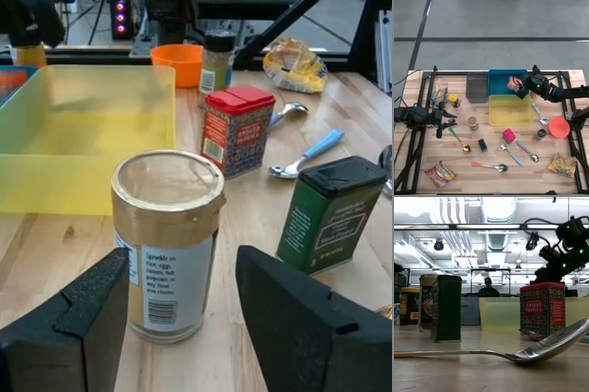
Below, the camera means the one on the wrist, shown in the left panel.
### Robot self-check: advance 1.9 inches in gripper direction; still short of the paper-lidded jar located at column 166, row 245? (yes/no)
Yes.

